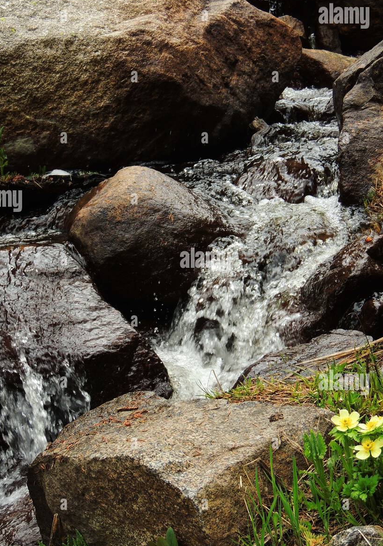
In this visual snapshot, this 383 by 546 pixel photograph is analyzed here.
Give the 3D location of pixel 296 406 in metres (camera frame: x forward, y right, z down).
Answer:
(2.91, 0.54, 0.69)

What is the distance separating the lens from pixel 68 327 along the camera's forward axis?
179 inches

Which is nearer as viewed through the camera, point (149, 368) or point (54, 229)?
point (149, 368)

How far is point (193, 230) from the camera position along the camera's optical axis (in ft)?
18.8

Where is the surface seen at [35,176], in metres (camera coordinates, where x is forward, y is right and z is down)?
(7.04, -1.92, -1.18)

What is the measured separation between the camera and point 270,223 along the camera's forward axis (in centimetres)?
625

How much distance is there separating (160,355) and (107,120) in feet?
11.0

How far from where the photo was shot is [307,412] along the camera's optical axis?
9.01 ft

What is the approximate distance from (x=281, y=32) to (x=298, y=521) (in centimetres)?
785

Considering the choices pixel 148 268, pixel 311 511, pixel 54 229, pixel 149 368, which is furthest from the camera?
pixel 54 229

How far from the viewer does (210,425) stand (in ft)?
9.12

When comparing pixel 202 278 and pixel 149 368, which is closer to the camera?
pixel 149 368

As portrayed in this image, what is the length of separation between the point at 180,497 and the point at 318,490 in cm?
57

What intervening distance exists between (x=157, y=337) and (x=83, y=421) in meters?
2.23

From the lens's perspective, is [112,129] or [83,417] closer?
[83,417]

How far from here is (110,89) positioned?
7.10 meters

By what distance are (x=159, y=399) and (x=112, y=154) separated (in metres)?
4.66

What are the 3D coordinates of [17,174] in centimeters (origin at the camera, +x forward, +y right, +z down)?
(699, -212, -120)

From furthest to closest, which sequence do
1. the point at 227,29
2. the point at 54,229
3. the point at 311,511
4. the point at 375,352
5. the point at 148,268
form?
the point at 227,29, the point at 54,229, the point at 148,268, the point at 375,352, the point at 311,511

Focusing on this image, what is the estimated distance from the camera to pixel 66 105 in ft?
23.0

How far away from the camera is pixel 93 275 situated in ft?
18.1

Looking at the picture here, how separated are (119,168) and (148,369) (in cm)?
376

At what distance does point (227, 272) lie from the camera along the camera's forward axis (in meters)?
5.69
